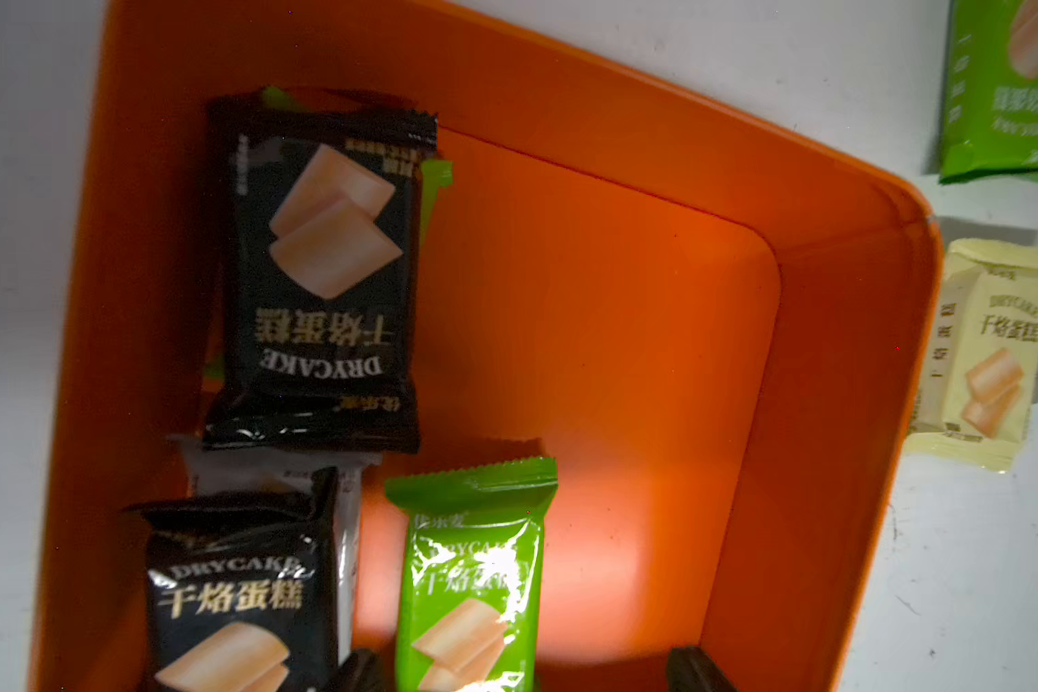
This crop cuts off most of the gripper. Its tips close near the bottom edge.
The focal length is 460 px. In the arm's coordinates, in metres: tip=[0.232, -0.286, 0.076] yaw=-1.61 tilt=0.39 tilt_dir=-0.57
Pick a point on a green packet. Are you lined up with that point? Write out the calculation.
Green packet: at (469, 609)
Going straight down, the gripper lands at: (496, 556)
Gap right in the picture ≈ -0.008 m
Gap up in the picture ≈ -0.015 m
Picture right, in the arm's axes = (cos(yaw), sin(yaw)) = (cos(-1.61), sin(-1.61)) = (-0.039, -0.999)
Picture up, in the arm's axes = (-sin(yaw), cos(yaw)) = (0.999, -0.039)
Move = gap right * picture right + gap up * picture up = -0.008 * (-0.039, -0.999) + (-0.015) * (0.999, -0.039) = (-0.015, 0.009) m
Goal = tip + move = (0.232, -0.286) + (-0.015, 0.009) = (0.217, -0.277) m
Distance to move = sqrt((-0.015)^2 + 0.009^2) = 0.017 m
Lined up (within 0.02 m)? 0.017 < 0.02, so yes
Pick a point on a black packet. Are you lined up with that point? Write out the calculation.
Black packet: at (318, 314)
Going straight down, the gripper lands at: (496, 556)
Gap right in the picture ≈ -0.045 m
Gap up in the picture ≈ 0.068 m
Picture right, in the arm's axes = (cos(yaw), sin(yaw)) = (cos(-1.61), sin(-1.61)) = (-0.039, -0.999)
Picture up, in the arm's axes = (-sin(yaw), cos(yaw)) = (0.999, -0.039)
Move = gap right * picture right + gap up * picture up = -0.045 * (-0.039, -0.999) + 0.068 * (0.999, -0.039) = (0.070, 0.042) m
Goal = tip + move = (0.232, -0.286) + (0.070, 0.042) = (0.302, -0.244) m
Distance to move = sqrt(0.070^2 + 0.042^2) = 0.082 m
Lined up (within 0.02 m)? 0.082 >= 0.02, so no
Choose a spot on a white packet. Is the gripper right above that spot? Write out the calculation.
White packet: at (258, 468)
Going straight down, the gripper lands at: (496, 556)
Gap right in the picture ≈ -0.065 m
Gap up in the picture ≈ 0.029 m
Picture right, in the arm's axes = (cos(yaw), sin(yaw)) = (cos(-1.61), sin(-1.61)) = (-0.039, -0.999)
Picture up, in the arm's axes = (-sin(yaw), cos(yaw)) = (0.999, -0.039)
Move = gap right * picture right + gap up * picture up = -0.065 * (-0.039, -0.999) + 0.029 * (0.999, -0.039) = (0.032, 0.064) m
Goal = tip + move = (0.232, -0.286) + (0.032, 0.064) = (0.264, -0.222) m
Distance to move = sqrt(0.032^2 + 0.064^2) = 0.072 m
Lined up (within 0.02 m)? 0.072 >= 0.02, so no
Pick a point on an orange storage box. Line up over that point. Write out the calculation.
Orange storage box: at (675, 290)
Going straight down, the gripper lands at: (496, 556)
Gap right in the picture ≈ 0.067 m
Gap up in the picture ≈ 0.078 m
Picture right, in the arm's axes = (cos(yaw), sin(yaw)) = (cos(-1.61), sin(-1.61)) = (-0.039, -0.999)
Picture up, in the arm's axes = (-sin(yaw), cos(yaw)) = (0.999, -0.039)
Move = gap right * picture right + gap up * picture up = 0.067 * (-0.039, -0.999) + 0.078 * (0.999, -0.039) = (0.075, -0.070) m
Goal = tip + move = (0.232, -0.286) + (0.075, -0.070) = (0.307, -0.356) m
Distance to move = sqrt(0.075^2 + (-0.070)^2) = 0.103 m
Already lined up (within 0.02 m)? 0.103 >= 0.02, so no
